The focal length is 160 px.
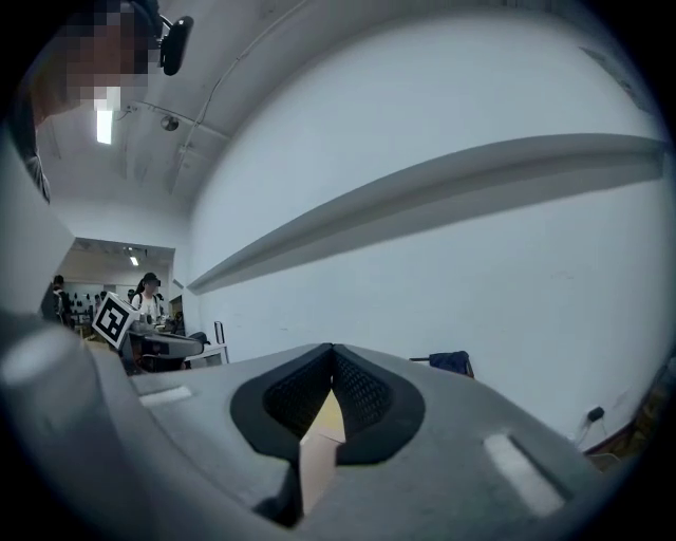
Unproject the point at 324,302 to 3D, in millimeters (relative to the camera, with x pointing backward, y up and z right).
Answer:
(-700, -158, -60)

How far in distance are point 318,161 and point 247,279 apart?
0.913 meters

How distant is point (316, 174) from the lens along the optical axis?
556 mm

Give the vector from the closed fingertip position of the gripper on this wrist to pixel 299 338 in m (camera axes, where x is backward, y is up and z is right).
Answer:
(-0.673, -0.319, -0.196)

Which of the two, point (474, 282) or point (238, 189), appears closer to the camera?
point (474, 282)

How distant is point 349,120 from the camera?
1.611 ft

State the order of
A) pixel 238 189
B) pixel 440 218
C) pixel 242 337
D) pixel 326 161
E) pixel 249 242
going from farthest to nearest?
pixel 242 337, pixel 238 189, pixel 249 242, pixel 326 161, pixel 440 218

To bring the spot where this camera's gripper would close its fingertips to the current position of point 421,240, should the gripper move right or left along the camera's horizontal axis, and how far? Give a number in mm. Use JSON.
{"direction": "right", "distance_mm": 290}

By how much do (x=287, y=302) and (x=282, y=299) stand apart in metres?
0.045

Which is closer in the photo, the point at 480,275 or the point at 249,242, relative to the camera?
the point at 480,275

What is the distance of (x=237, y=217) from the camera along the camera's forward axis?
2.915 feet

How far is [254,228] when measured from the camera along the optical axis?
764mm

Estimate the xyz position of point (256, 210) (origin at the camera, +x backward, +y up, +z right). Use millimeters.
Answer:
(-764, 300, -434)

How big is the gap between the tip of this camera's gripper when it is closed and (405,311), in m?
0.490

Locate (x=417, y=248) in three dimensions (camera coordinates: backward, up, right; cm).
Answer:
(-50.6, 6.3, 26.9)

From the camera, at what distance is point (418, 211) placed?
503mm

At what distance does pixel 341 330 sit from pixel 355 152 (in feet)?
2.239

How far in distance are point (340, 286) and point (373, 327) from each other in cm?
20.8

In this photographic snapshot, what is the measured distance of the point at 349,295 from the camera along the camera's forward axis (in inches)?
25.09

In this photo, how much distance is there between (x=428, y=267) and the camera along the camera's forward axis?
48.7 centimetres

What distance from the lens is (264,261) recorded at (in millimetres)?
946

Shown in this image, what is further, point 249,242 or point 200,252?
point 200,252

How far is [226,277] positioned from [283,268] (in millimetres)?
831

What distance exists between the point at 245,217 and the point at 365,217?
687 millimetres

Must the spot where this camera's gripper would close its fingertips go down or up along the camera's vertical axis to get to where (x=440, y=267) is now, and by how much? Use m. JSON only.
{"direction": "up", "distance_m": 0.052}

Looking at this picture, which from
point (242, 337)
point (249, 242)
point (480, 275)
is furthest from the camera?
point (242, 337)

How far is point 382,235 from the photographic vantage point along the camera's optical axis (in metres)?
0.571
